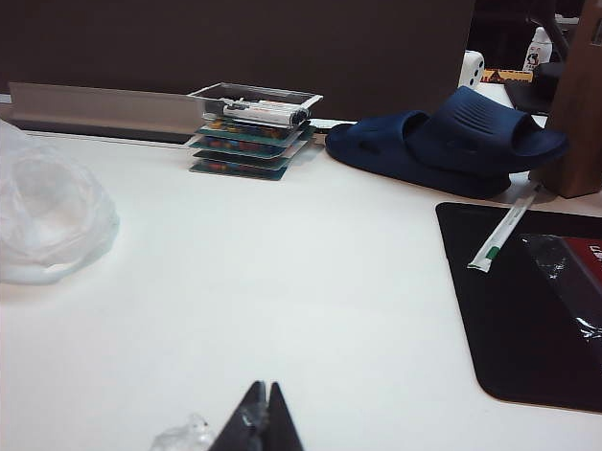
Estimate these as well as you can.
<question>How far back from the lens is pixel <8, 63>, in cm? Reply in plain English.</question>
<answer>Looking through the camera, pixel <8, 63> is about 80.4 centimetres away.</answer>
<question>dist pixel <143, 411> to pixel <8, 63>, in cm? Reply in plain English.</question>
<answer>distance from pixel <143, 411> to pixel <8, 63> is roughly 80.2 centimetres</answer>
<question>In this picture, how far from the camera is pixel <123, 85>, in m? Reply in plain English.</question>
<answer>Measured from the camera, pixel <123, 85> is 0.790 metres away.</answer>
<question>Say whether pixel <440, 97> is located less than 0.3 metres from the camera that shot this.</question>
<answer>no</answer>
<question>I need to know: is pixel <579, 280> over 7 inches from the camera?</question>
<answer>yes</answer>
